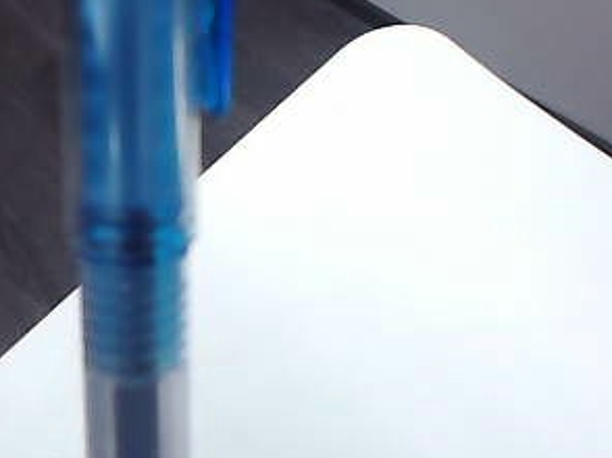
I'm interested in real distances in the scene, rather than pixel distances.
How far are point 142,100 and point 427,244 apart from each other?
48.1 cm

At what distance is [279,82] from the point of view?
5.450 feet

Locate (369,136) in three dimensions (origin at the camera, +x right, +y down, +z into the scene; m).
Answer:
(0.041, -0.060, 0.617)

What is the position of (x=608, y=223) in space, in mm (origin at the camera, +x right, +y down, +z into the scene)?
(167, -4, 543)

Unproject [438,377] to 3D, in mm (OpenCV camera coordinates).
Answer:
(69, 78, 518)

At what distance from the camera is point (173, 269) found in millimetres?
99

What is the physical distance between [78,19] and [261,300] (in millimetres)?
485

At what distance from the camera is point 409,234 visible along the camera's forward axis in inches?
22.44

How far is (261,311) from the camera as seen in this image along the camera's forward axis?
565 millimetres

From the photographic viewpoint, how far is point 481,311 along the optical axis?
53.2 centimetres

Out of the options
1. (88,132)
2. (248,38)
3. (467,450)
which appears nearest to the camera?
(88,132)

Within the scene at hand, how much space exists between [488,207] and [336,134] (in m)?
0.12

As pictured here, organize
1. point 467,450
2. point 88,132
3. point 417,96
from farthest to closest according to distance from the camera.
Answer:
point 417,96 > point 467,450 > point 88,132

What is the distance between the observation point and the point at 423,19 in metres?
1.52

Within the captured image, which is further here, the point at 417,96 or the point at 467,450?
the point at 417,96

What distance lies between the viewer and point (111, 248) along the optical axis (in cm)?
9.6

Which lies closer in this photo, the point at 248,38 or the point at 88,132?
the point at 88,132

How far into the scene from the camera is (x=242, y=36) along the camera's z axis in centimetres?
174.9

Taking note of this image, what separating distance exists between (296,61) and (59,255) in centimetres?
53.9

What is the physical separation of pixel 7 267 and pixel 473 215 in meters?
1.13

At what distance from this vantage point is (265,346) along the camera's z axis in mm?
553

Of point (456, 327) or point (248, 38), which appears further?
point (248, 38)

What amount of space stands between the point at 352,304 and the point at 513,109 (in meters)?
0.16
